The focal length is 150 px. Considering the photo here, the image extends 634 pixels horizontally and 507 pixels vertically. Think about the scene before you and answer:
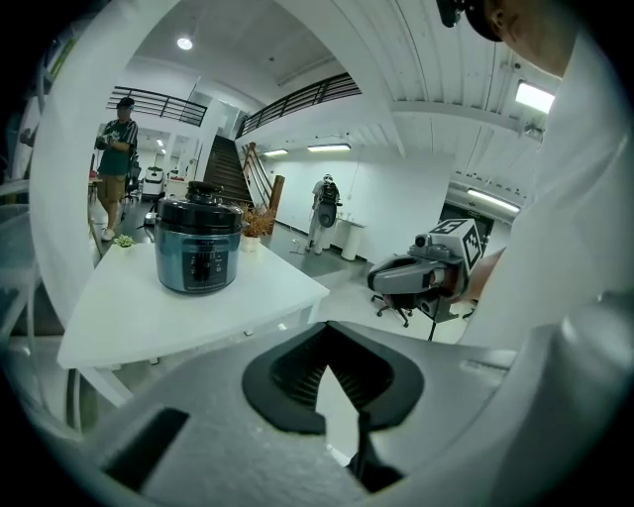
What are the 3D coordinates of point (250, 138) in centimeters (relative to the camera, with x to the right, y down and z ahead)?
(-227.0, -358.9, 380.9)

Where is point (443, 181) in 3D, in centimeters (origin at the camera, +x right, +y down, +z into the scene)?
(223.8, -128.2, 216.2)

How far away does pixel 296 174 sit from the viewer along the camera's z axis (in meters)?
4.308

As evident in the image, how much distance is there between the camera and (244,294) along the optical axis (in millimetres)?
422

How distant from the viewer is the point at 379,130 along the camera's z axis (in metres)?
2.232

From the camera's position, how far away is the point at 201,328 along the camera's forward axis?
26.0 centimetres

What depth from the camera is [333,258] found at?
2.792m

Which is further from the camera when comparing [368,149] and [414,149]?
[368,149]

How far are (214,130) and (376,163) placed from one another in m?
3.140

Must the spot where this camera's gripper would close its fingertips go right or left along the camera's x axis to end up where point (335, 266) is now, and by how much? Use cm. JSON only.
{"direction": "right", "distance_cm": 21.1}

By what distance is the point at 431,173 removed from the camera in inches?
89.41

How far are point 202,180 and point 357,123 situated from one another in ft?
9.154

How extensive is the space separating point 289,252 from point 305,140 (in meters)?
3.152

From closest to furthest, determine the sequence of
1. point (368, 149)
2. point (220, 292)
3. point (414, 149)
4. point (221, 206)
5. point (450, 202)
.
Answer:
point (221, 206), point (220, 292), point (414, 149), point (368, 149), point (450, 202)

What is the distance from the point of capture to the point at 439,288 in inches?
7.61

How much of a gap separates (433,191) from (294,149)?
164.94 inches

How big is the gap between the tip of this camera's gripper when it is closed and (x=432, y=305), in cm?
18.8

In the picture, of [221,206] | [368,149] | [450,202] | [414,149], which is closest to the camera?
[221,206]

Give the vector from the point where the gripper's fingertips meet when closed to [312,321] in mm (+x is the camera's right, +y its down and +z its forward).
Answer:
(-50, 271, 539)

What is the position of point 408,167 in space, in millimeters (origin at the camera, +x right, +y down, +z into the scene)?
(1729, -1663, 2513)

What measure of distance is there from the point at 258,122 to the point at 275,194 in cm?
336.4

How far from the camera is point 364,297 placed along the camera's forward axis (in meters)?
2.251

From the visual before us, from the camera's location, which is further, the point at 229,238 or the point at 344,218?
the point at 344,218

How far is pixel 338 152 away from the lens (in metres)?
3.427

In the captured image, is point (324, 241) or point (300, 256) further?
point (324, 241)

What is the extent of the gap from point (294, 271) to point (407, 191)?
9.518 ft

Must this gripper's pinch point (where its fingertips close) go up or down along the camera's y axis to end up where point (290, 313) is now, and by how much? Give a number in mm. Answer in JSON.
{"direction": "down", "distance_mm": 146}
